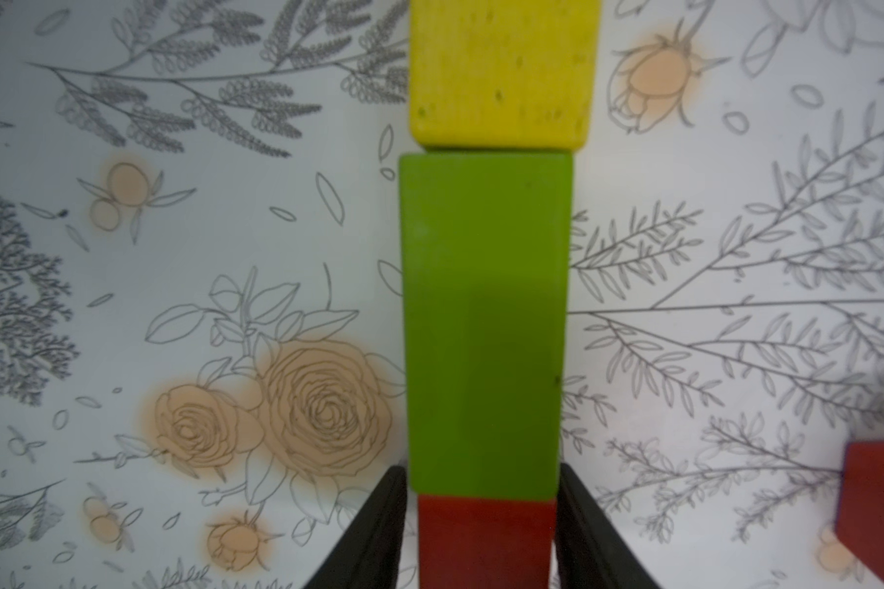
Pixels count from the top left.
Which is closer to the gripper's fingertips, the red block near (485, 542) or the green block near (485, 326)?

It's the red block.

Which way, and how far, should the hand shift sideways to be centered on the yellow block near (500, 70)?

It comes to 0.4 cm to the right.

depth from camera for the yellow block near (500, 70)

Around 5.2 cm.

